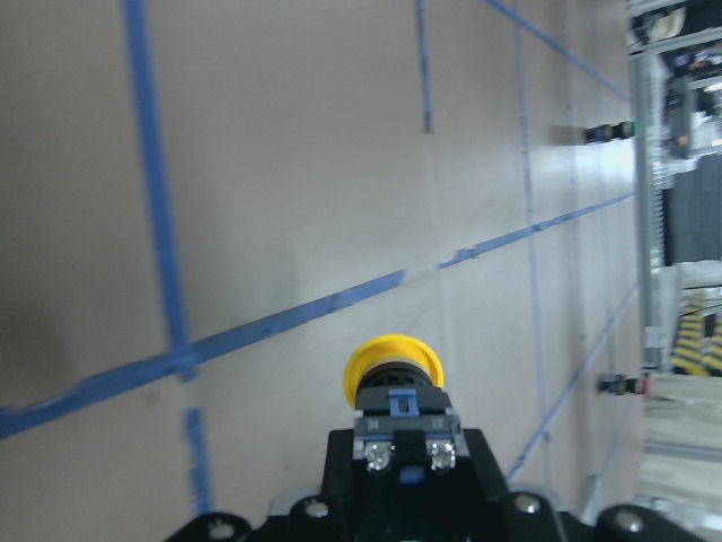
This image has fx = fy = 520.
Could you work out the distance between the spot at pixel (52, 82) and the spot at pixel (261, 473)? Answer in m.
0.186 m
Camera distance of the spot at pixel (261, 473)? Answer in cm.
25.2 cm
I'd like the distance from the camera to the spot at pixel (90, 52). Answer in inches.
7.4 in
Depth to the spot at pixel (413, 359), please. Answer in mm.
204 mm
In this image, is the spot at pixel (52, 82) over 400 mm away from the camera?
No
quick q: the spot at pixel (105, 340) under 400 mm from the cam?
Yes
